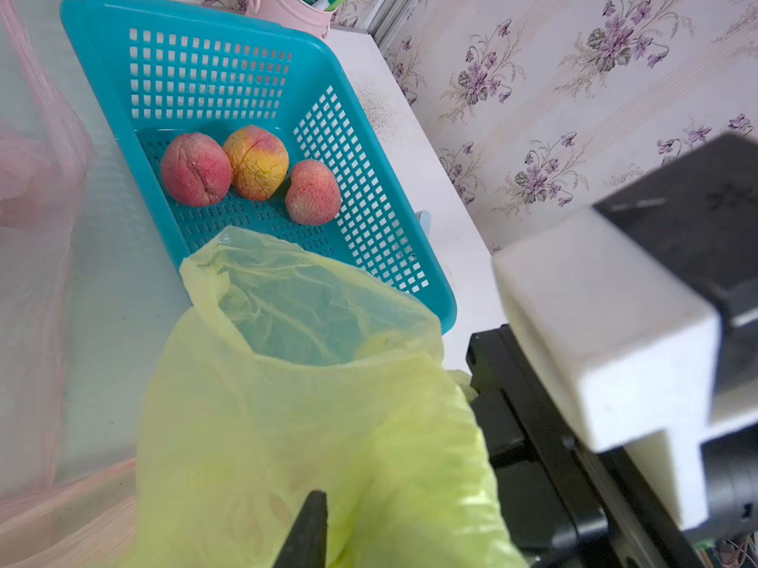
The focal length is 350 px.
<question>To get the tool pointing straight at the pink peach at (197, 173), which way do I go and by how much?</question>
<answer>left by 15 cm, then up by 5 cm</answer>
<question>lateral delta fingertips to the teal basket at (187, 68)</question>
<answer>left by 17 cm</answer>
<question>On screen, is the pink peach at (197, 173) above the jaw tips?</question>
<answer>yes</answer>
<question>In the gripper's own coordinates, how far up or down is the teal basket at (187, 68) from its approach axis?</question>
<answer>up by 13 cm</answer>
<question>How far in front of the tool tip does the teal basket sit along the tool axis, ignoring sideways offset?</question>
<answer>approx. 34 cm</answer>
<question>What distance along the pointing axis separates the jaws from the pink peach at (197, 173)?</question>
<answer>approx. 28 cm</answer>
